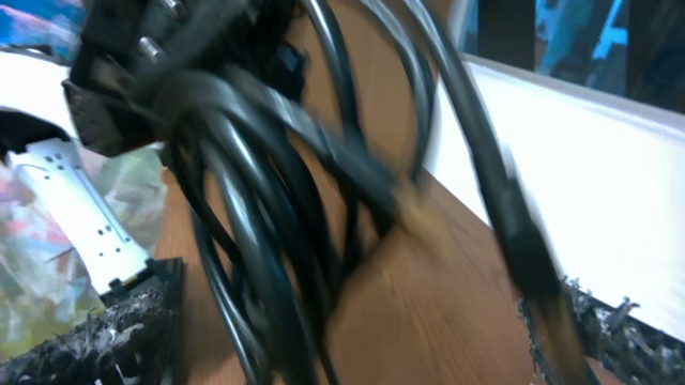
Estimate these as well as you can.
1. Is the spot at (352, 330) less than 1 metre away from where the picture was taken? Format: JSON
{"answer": true}
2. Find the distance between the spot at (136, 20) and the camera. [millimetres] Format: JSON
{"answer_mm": 149}
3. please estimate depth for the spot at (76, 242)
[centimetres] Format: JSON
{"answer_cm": 41}
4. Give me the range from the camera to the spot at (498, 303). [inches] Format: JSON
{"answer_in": 27}
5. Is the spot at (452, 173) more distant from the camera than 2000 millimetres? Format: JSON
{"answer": false}
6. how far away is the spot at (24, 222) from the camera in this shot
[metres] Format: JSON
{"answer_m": 0.93}
